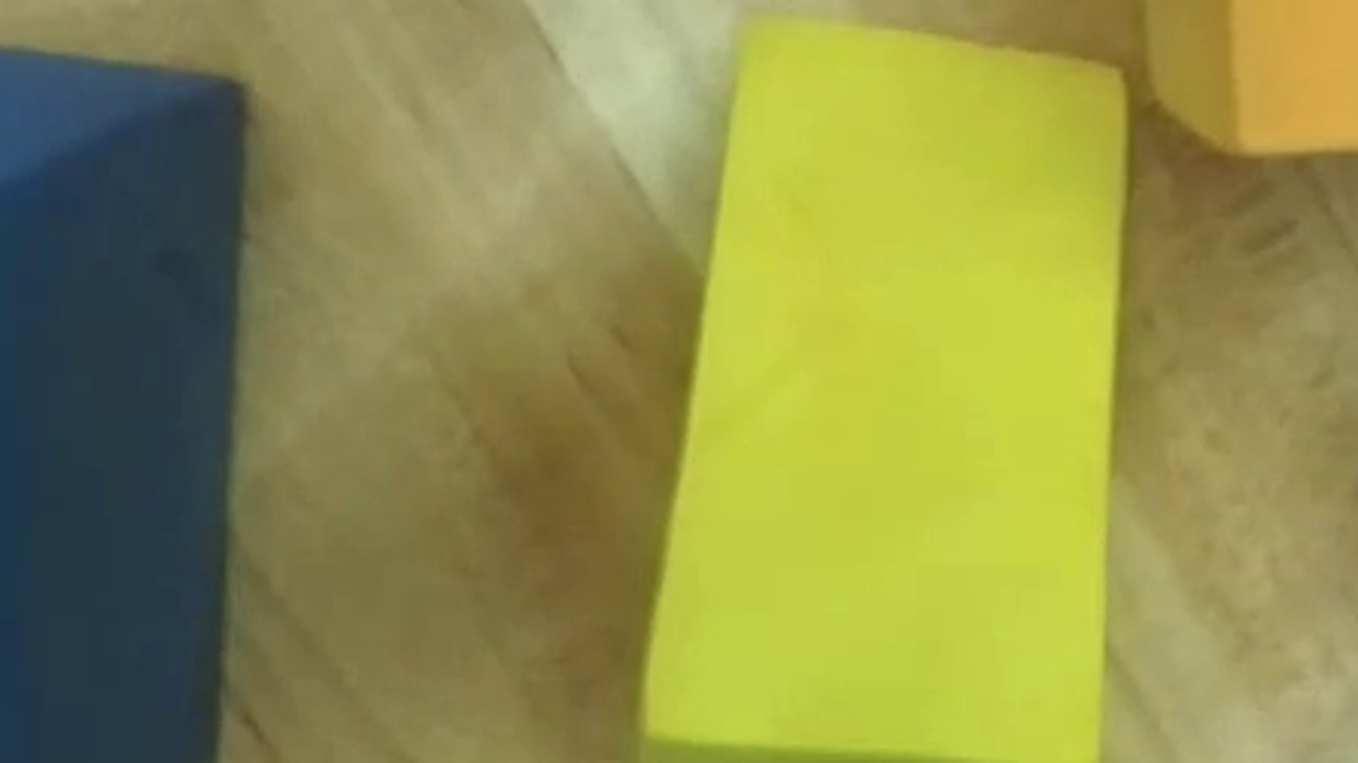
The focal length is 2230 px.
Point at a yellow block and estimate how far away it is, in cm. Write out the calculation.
Location: (882, 585)
Edge pixels: (676, 500), (1103, 542)
Size in pixels = √((1103 − 676)² + (542 − 500)²) = 429 px
Physical size ≈ 3.7 cm
Depth = focal length × physical size / size in pixels = 2230 × 3.7 / 429 = 19.2 cm
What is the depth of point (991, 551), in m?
0.189
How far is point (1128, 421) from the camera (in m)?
0.226
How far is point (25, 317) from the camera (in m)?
0.154
